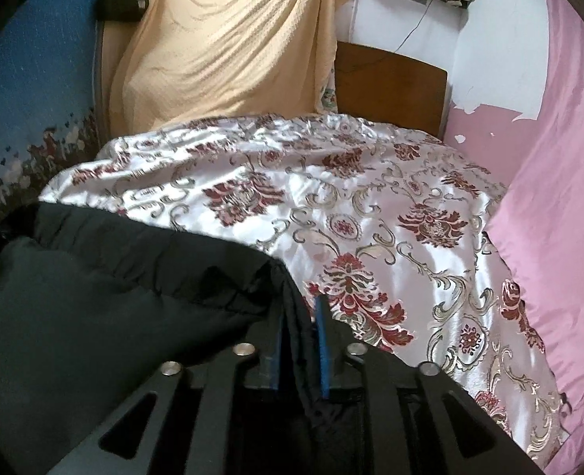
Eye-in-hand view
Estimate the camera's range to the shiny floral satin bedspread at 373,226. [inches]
16.3 inches

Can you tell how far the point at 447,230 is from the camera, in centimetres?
41.0 centimetres

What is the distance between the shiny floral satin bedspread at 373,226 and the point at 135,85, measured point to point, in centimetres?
121.7 centimetres

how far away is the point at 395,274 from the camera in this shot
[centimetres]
32.3 centimetres

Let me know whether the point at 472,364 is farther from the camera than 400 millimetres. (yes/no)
no

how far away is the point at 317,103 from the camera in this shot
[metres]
1.241 metres

